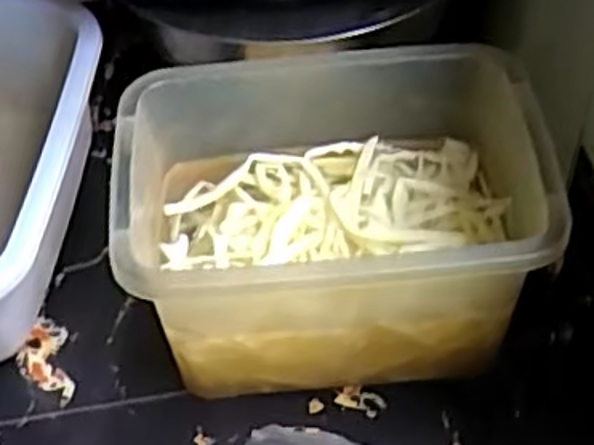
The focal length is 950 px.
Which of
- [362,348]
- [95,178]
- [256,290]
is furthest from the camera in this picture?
[95,178]

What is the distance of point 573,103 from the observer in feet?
1.959

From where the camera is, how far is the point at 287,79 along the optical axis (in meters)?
0.579

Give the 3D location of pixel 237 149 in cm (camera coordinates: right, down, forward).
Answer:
(-3.9, -4.8, 63.4)

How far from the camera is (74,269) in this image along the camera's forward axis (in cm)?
68.1

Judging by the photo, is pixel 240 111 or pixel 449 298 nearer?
pixel 449 298

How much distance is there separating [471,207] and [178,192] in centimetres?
18.9

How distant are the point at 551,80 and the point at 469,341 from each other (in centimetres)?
17.1

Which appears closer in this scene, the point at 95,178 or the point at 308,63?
the point at 308,63

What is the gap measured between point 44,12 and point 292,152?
0.218m

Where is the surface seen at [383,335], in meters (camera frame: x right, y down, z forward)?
(0.051, 0.066, 0.556)

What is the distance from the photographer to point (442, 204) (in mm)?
586

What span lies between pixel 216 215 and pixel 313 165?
0.070m

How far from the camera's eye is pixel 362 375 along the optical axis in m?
0.599

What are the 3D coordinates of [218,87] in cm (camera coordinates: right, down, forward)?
(-4.8, -8.2, 59.2)

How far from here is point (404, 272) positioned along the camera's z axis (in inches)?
19.43

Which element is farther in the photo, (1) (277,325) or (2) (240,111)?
(2) (240,111)

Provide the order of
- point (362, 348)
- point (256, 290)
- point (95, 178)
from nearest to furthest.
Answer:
point (256, 290)
point (362, 348)
point (95, 178)

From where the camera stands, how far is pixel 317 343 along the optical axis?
0.560 meters

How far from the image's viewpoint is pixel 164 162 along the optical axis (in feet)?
2.121

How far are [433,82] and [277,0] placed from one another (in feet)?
0.373

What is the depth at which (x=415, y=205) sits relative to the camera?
59.1 cm

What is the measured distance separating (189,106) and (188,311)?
0.148 m
